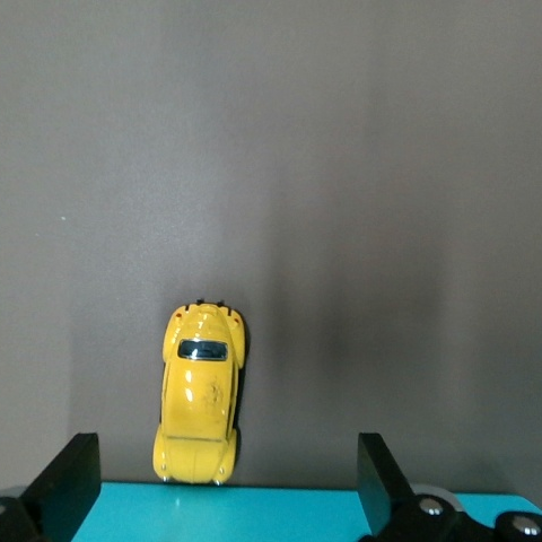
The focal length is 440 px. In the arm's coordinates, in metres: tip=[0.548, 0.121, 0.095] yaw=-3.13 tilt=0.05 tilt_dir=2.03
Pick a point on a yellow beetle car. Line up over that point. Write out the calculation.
Yellow beetle car: at (198, 393)
Spot straight below the gripper: (235, 370)
Offset right in the image ~ -0.020 m
Offset up in the image ~ -0.010 m
Image right, in the arm's axes = (cos(yaw), sin(yaw)) = (cos(-3.13), sin(-3.13)) = (-1.000, -0.012)
Image up, in the arm's axes = (-sin(yaw), cos(yaw)) = (0.012, -1.000)
Move = offset right * image right + offset up * image up = -0.020 * (-1.000, -0.012) + (-0.010) * (0.012, -1.000) = (0.020, 0.010) m
Target = tip + move = (0.548, 0.121) + (0.020, 0.010) = (0.568, 0.131) m
Length of the move = sqrt(0.020**2 + 0.010**2) = 0.022 m
Already lined up (within 0.02 m)? 0.022 >= 0.02, so no
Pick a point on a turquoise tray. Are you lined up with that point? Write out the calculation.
Turquoise tray: at (232, 514)
Spot straight below the gripper: (235, 370)
Offset right in the image ~ -0.004 m
Offset up in the image ~ -0.079 m
Image right, in the arm's axes = (cos(yaw), sin(yaw)) = (cos(-3.13), sin(-3.13)) = (-1.000, -0.012)
Image up, in the arm's axes = (-sin(yaw), cos(yaw)) = (0.012, -1.000)
Move = offset right * image right + offset up * image up = -0.004 * (-1.000, -0.012) + (-0.079) * (0.012, -1.000) = (0.003, 0.079) m
Target = tip + move = (0.548, 0.121) + (0.003, 0.079) = (0.551, 0.200) m
Length of the move = sqrt(0.003**2 + 0.079**2) = 0.079 m
Lined up (within 0.02 m)? 0.079 >= 0.02, so no
